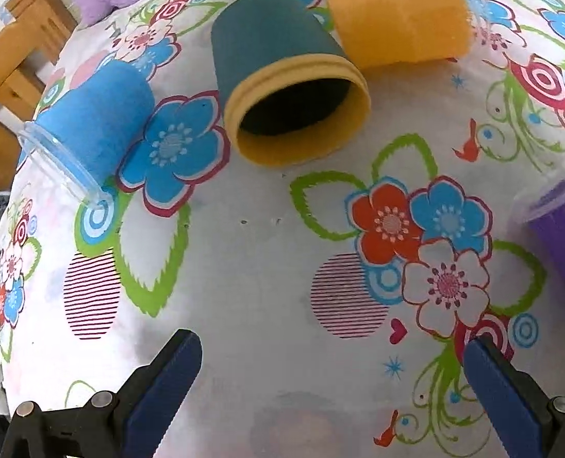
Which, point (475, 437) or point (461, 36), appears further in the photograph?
point (461, 36)

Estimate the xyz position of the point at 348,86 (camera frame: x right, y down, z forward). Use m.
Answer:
(0.031, -0.071, 0.143)

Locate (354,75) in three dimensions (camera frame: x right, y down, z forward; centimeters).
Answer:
(2.8, -6.5, 11.9)

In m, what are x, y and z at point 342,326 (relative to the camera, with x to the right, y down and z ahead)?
(0.025, 0.042, 0.130)

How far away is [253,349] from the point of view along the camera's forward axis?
0.135 meters

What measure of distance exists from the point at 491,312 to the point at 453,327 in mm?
20

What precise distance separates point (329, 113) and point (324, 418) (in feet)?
0.491

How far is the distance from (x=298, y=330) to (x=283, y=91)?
0.431 ft

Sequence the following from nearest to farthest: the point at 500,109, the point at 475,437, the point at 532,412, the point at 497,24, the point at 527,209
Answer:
the point at 532,412
the point at 475,437
the point at 527,209
the point at 500,109
the point at 497,24

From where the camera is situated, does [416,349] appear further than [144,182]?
No

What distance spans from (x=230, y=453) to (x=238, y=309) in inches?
2.80

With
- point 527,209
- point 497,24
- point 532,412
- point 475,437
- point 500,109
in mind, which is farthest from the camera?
point 497,24

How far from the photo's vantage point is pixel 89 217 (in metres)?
0.190

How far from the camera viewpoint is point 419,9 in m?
0.123

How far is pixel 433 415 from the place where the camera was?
106 mm

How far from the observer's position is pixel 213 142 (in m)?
0.183

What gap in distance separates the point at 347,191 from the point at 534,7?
0.295 meters

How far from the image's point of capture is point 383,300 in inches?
5.09

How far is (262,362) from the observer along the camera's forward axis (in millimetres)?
132

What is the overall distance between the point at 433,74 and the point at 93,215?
0.241 m

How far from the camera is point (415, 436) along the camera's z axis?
0.104 m

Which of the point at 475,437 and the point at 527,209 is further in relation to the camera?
the point at 527,209

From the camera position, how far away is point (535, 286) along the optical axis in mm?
112
